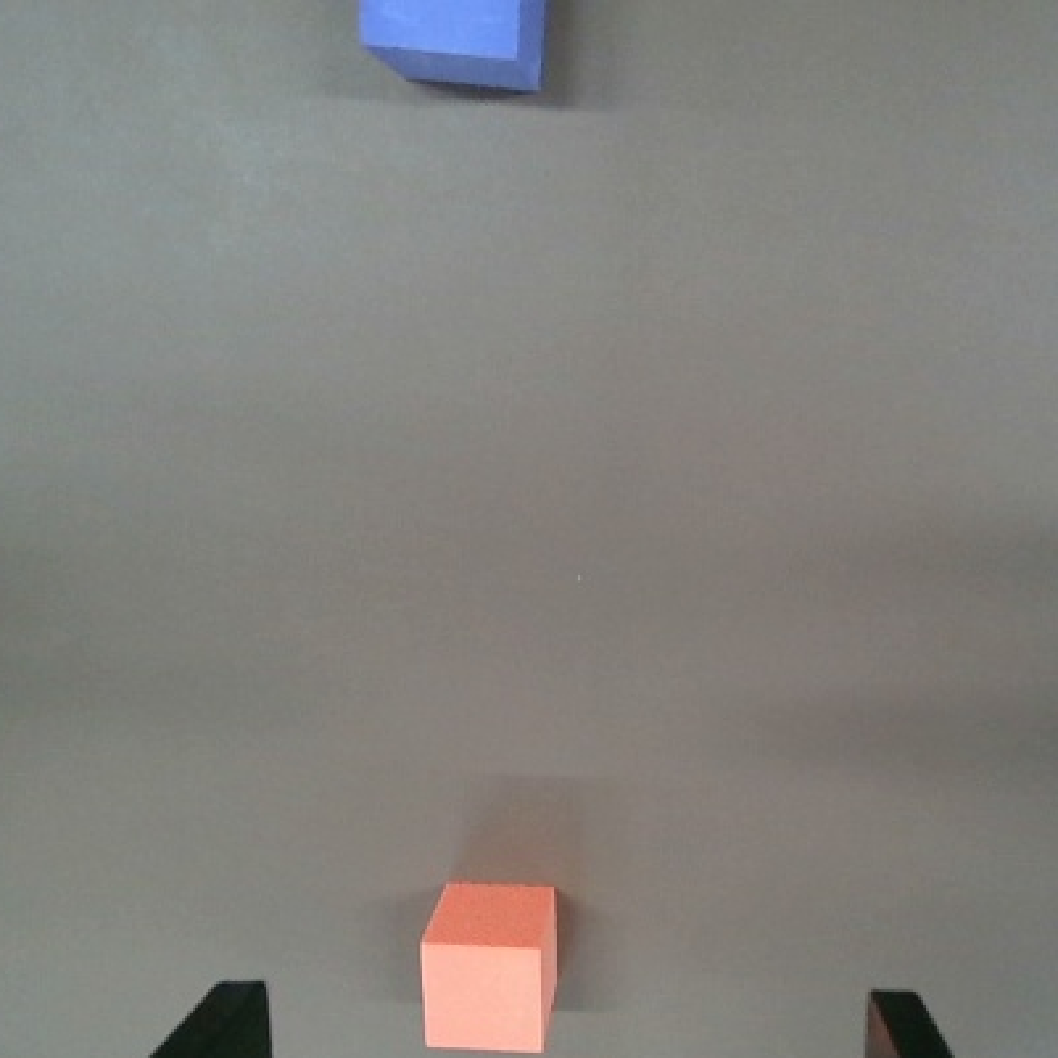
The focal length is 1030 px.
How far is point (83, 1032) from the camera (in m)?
0.603
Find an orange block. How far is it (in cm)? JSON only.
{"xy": [489, 943], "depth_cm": 51.4}
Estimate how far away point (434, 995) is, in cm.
51.7
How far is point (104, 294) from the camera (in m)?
0.468
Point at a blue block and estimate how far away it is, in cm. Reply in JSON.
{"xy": [441, 40], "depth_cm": 37.9}
